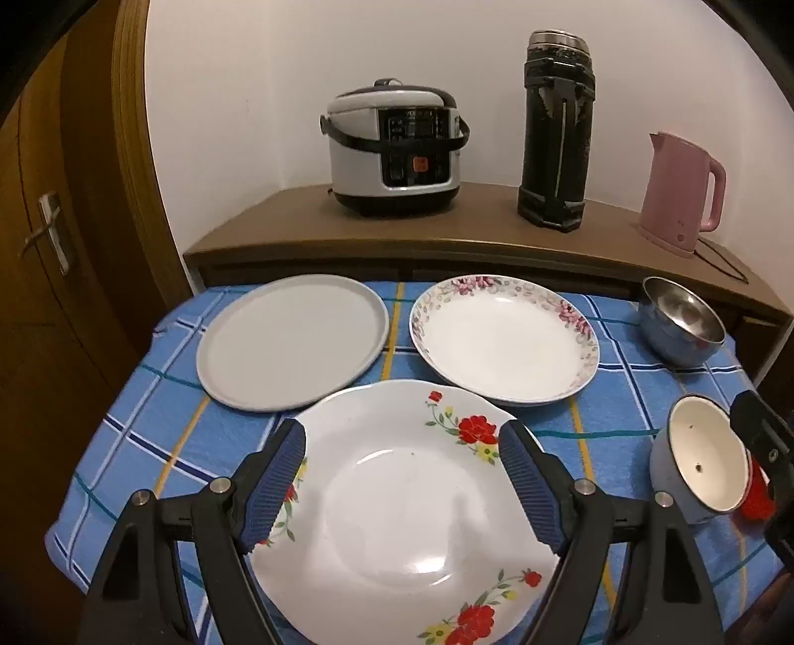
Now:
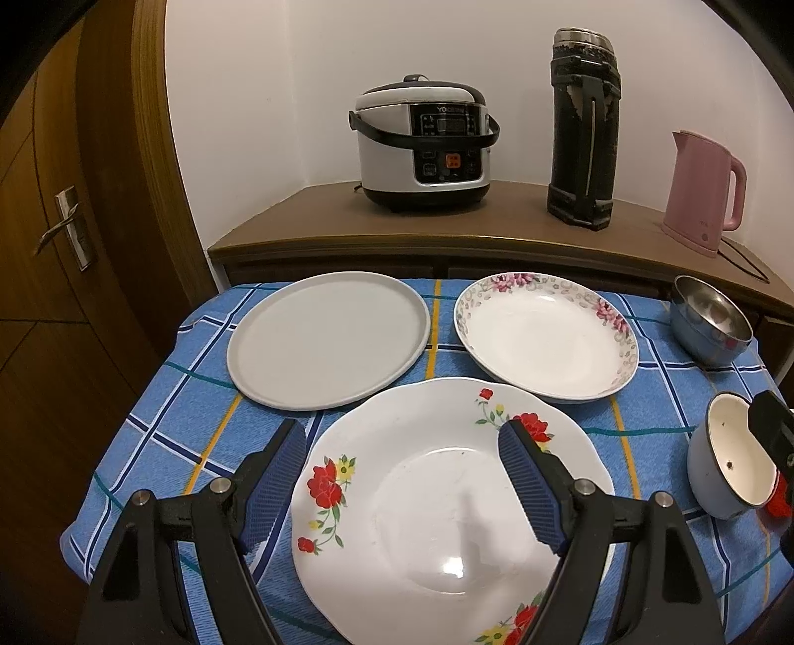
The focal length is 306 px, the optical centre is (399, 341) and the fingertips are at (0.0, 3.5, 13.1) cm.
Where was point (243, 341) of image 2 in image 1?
[213, 344]
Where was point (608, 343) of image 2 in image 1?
[569, 345]
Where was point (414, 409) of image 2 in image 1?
[366, 410]
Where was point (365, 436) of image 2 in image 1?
[318, 436]
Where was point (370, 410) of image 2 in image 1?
[323, 411]
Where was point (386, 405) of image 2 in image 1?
[339, 406]
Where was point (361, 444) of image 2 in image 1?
[314, 444]
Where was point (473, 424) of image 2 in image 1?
[423, 426]
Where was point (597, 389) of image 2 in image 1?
[555, 391]
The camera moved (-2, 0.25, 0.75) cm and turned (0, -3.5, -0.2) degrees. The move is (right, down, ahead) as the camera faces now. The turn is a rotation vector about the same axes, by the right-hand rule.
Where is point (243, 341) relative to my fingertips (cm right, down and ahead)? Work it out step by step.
Same point in image 1: (213, 344)
Lens distortion: too large to triangulate
Depth by eye: about 28.9 cm
Right of the camera: about -16.2 cm
Down from the camera: about 0.0 cm
From the fingertips = (right, down, depth) - fingertips = (-16.2, 0.0, 28.9) - (0.0, 3.5, 13.1) = (-16.2, -3.5, 15.8) cm
Between the fingers? no
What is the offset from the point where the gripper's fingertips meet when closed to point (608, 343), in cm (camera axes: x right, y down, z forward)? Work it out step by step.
Same point in image 1: (569, 345)
Lens distortion: too large to triangulate
Depth by eye: about 24.1 cm
Right of the camera: about 19.8 cm
Down from the camera: about 0.2 cm
From the fingertips = (right, down, depth) - fingertips = (19.8, 0.2, 24.1) - (0.0, 3.5, 13.1) = (19.8, -3.3, 11.0) cm
Between the fingers? no
